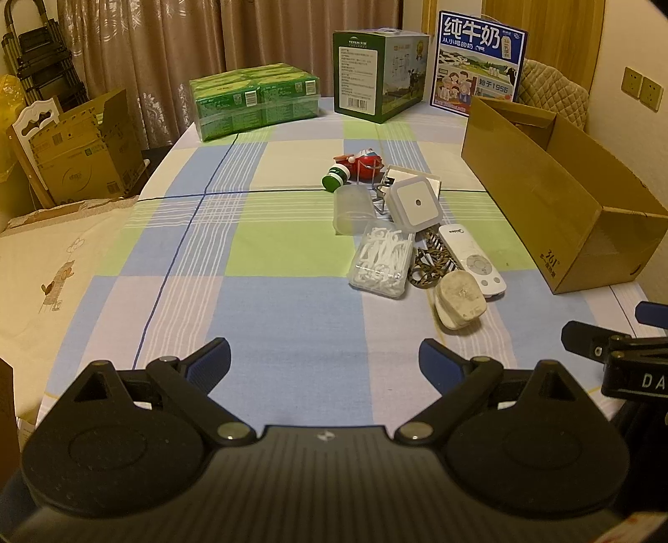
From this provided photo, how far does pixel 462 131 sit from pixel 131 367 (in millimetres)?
743

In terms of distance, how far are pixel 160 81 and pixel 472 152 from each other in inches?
63.90

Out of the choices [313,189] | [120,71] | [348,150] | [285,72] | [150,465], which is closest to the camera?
[150,465]

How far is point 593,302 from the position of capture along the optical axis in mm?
290

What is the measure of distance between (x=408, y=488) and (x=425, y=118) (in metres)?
0.767

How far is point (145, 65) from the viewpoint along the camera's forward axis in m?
1.191

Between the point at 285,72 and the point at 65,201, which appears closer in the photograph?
the point at 285,72

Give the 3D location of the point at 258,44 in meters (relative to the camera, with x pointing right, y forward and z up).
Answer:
(-0.331, 1.213, 1.082)

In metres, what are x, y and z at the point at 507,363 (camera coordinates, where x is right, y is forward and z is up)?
(0.172, 0.250, -0.092)

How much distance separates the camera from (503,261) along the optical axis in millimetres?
344

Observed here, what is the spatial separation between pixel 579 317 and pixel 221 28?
1693 millimetres

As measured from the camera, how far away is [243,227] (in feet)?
1.281

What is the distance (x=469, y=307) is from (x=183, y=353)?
26.5 cm

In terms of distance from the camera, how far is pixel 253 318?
0.294 m

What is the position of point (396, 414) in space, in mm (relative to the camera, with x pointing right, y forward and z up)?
(56, 227, -118)

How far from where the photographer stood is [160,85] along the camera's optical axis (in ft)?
4.311

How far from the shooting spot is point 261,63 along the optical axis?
1291 mm

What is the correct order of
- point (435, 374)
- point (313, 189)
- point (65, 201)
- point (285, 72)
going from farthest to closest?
point (65, 201) > point (285, 72) > point (313, 189) > point (435, 374)

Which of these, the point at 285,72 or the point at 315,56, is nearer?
the point at 285,72

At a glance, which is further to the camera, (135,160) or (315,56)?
(315,56)

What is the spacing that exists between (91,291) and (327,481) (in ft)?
1.303

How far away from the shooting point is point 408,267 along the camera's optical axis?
13.01 inches

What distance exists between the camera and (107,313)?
29.0 centimetres
